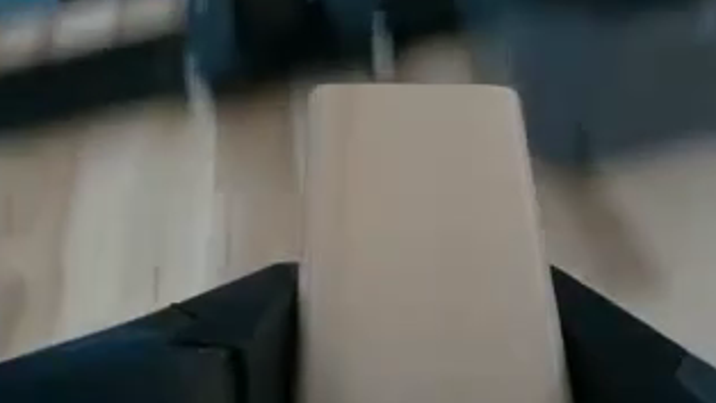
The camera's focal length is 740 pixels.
Please report the distance between the lens and the long tan block at (422, 303).
[a] 8.6 cm
[b] 26.6 cm
[c] 18.3 cm
[d] 12.5 cm
[a]

Please report the distance between the lens and pixel (539, 7).
[a] 110.5 cm
[b] 27.9 cm
[c] 55.5 cm
[b]

Please report the distance between the lens and pixel (454, 319).
[a] 8.5 cm
[b] 14.7 cm
[c] 43.7 cm
[d] 25.3 cm
[a]

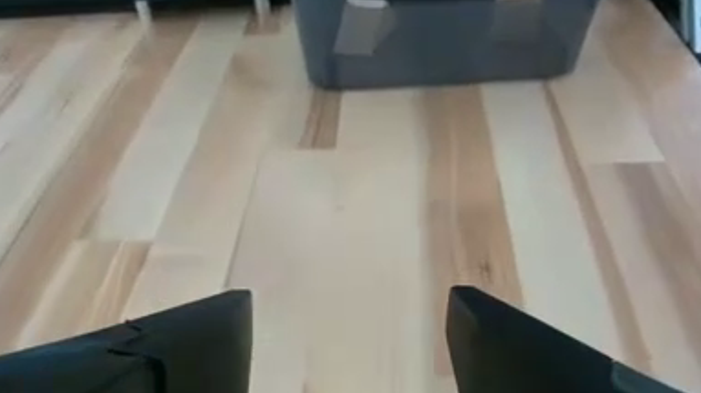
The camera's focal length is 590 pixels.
Please report the distance between the lens and pixel (116, 291).
[a] 14.8 cm
[b] 27.1 cm
[b]

Please report the distance between the lens and pixel (50, 181).
[a] 17.5 cm
[b] 33.8 cm
[c] 9.1 cm
[b]

Please report the distance between the lens and pixel (238, 284).
[a] 137.1 cm
[b] 80.1 cm
[c] 46.8 cm
[d] 27.4 cm
[d]

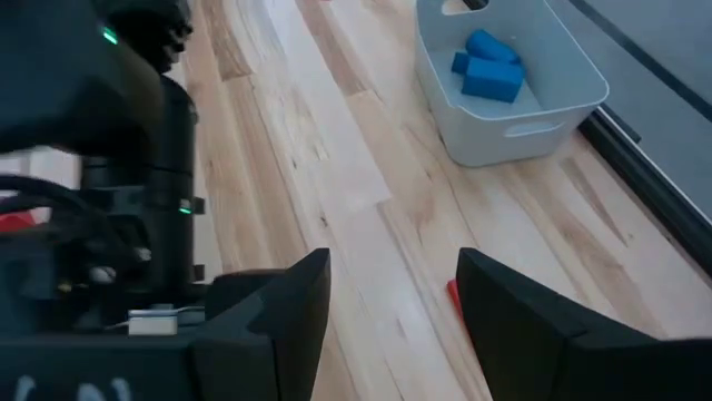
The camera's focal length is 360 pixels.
Please report the distance between the lens and pixel (109, 47).
[a] 13.3 cm
[b] 8.1 cm
[a]

Please report the distance between the lens and pixel (215, 282).
[a] 50.7 cm
[b] 17.2 cm
[c] 29.6 cm
[d] 87.0 cm
[b]

Please report the distance between the lens and pixel (174, 155).
[a] 31.9 cm
[b] 12.2 cm
[c] 19.7 cm
[d] 51.6 cm
[c]

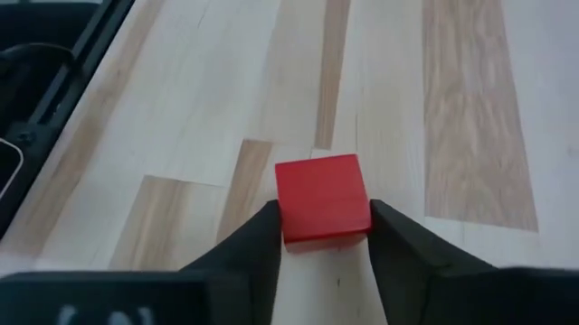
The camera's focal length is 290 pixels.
Please report the distance between the lens and pixel (49, 54).
[a] 15.9 cm
[b] 31.9 cm
[c] 22.5 cm
[d] 11.2 cm
[a]

Please report the distance between the lens and the small red wooden cube at (322, 196).
[a] 6.2 cm
[b] 15.8 cm
[c] 9.8 cm
[c]

Please report the distance between the lens and pixel (295, 236).
[a] 6.4 cm
[b] 4.4 cm
[c] 9.4 cm
[c]

